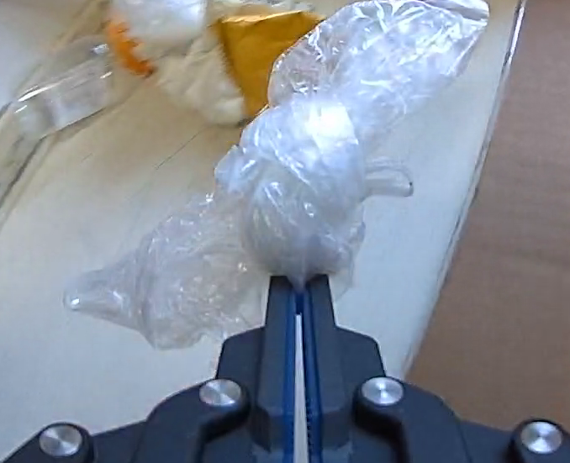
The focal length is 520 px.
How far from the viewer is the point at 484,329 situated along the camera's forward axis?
0.173m

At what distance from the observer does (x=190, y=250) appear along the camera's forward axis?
0.134 metres

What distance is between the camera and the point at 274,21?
0.231 m

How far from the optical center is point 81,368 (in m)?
0.252

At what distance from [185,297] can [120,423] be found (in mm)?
129

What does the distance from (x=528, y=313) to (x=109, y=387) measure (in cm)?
19.1

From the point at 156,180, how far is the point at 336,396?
23.6 centimetres

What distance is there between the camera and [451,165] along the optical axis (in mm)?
219

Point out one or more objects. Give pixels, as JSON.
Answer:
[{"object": "crumpled clear plastic bag", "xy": [311, 165]}]

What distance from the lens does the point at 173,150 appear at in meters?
0.301

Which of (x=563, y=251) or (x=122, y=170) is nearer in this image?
(x=563, y=251)

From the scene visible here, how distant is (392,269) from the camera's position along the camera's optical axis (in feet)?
0.683

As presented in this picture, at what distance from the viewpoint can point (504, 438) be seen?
0.074 m

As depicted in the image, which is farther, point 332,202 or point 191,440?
point 332,202

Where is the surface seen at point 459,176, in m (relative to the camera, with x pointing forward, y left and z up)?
(0.214, -0.076, 0.022)

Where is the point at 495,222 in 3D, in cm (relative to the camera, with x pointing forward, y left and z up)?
(18.9, -8.2, 0.2)

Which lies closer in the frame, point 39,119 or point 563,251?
point 563,251

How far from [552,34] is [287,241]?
0.190 m
